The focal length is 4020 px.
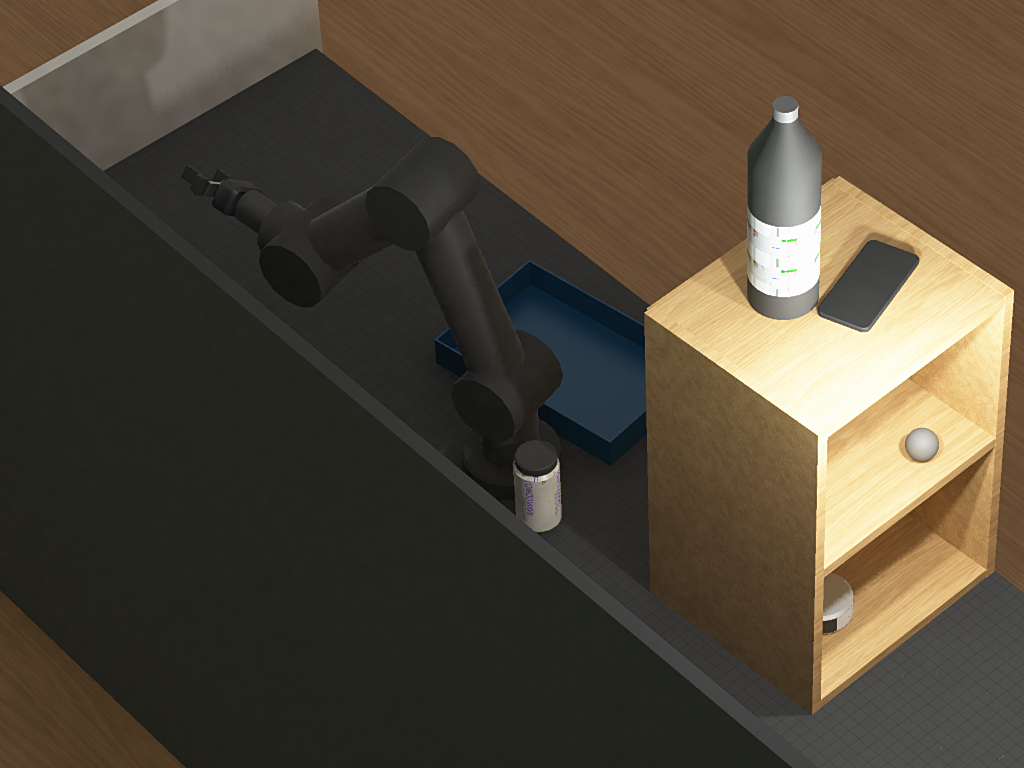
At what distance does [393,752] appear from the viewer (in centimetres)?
523.7

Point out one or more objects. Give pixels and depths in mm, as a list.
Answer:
- ball (922, 444): 5019 mm
- jar (537, 485): 5274 mm

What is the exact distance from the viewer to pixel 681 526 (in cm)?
511.0

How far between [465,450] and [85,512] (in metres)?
0.615

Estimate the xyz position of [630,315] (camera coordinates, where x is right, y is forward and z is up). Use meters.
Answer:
(0.166, 5.629, 0.096)

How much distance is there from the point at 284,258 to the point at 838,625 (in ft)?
2.858

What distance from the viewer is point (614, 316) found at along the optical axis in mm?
5582

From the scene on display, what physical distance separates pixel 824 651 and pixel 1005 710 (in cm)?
24.4

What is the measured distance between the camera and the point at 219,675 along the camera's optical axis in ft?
18.360

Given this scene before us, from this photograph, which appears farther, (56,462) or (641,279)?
(641,279)

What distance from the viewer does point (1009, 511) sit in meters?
6.188

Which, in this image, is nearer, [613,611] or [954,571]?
[613,611]

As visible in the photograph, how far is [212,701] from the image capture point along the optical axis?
567.0 cm

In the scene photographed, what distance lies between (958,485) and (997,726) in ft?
1.061

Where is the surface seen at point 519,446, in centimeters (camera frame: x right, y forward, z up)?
(1.0, 528.8, -8.2)

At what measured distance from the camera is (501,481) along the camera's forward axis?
5369mm

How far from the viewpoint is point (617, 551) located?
5.320m

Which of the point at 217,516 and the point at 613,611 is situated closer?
the point at 613,611
